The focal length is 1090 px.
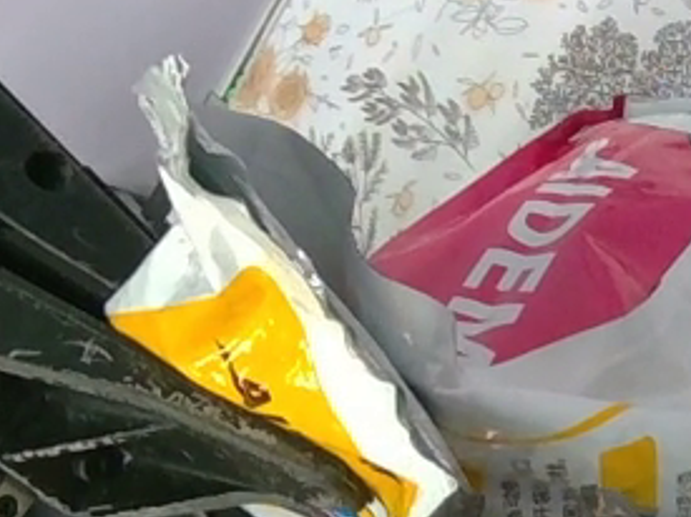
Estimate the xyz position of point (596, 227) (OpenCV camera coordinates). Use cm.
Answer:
(5.4, -0.7, 22.9)

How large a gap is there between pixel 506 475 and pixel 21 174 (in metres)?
0.108

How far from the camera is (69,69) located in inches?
27.95

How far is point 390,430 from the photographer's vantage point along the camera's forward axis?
0.158 metres

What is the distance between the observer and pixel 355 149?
0.577 meters

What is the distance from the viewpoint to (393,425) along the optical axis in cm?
15.7

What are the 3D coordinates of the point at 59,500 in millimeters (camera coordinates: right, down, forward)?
(-58, 51, 235)

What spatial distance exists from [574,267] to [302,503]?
0.071 meters

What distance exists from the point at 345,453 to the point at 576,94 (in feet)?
1.101

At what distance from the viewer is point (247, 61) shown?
2.285 ft

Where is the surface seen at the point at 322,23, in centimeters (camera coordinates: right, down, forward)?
(-0.9, -12.6, 62.0)

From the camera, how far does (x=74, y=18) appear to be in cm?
69.5

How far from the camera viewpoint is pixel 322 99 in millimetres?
605

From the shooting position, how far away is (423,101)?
0.549 metres

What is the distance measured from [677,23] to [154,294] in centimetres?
33.1

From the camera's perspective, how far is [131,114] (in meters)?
0.745

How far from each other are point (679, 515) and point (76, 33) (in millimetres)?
597
